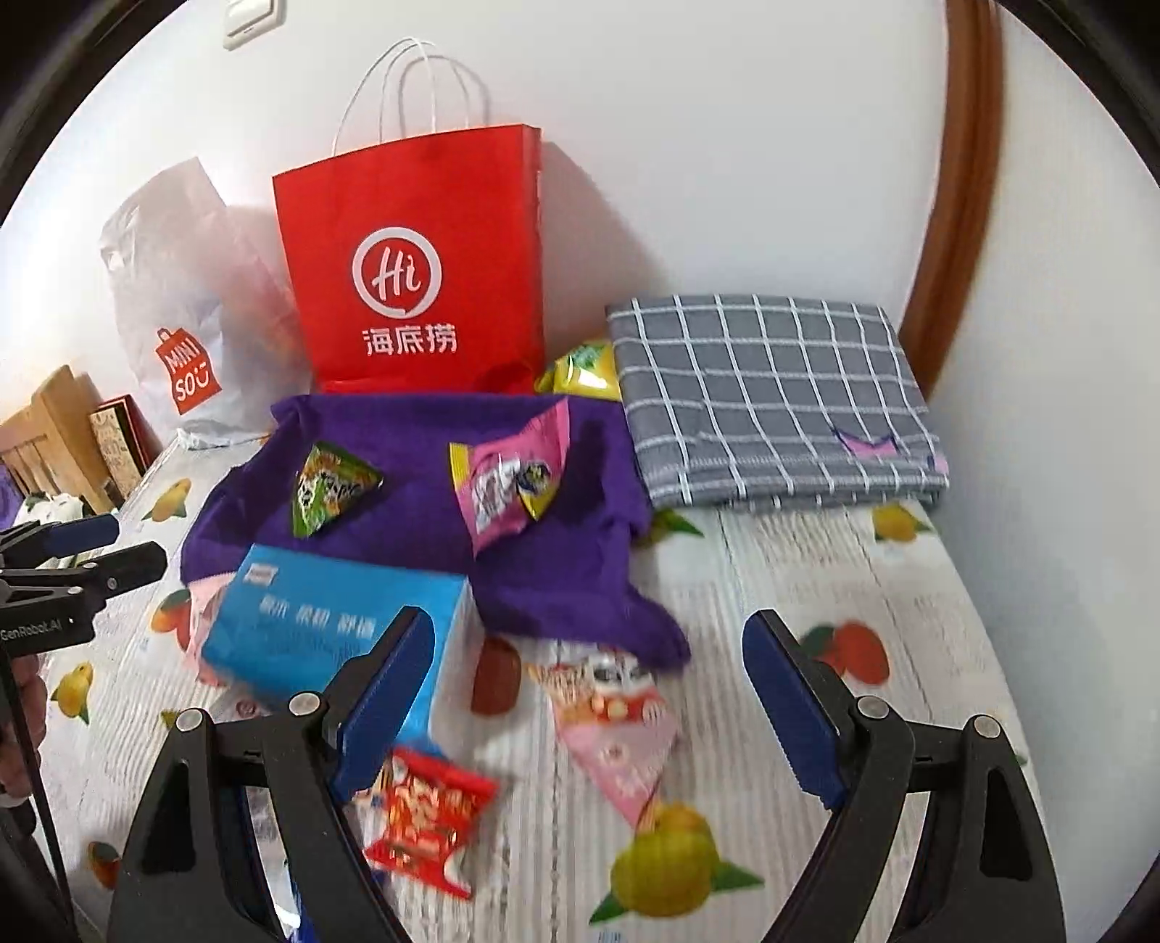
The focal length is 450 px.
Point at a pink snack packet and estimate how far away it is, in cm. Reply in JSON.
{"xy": [505, 479], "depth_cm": 28.4}
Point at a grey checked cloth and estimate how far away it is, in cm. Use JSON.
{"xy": [755, 400], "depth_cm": 38.0}
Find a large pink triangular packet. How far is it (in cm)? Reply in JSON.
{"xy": [618, 728], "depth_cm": 17.7}
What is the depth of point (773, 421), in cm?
36.9
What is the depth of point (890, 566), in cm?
29.7
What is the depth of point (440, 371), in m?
0.38
